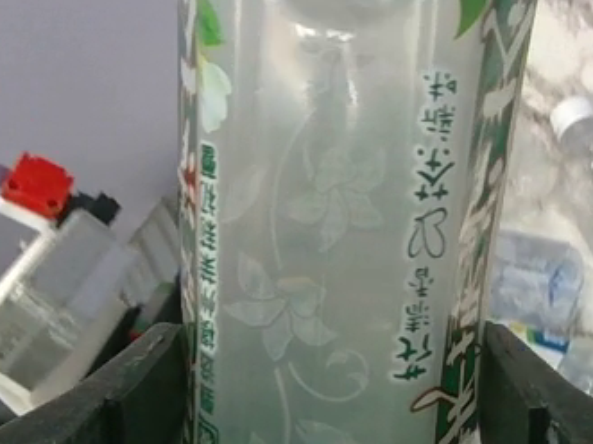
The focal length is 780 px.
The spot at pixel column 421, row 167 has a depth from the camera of 100 millimeters.
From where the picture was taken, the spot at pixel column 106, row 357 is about 247 millimeters away.
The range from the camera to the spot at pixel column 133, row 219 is 815 millimeters.
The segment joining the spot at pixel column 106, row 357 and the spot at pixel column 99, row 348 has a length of 5 millimeters.
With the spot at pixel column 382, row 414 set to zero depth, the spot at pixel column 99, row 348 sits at 132 millimeters.
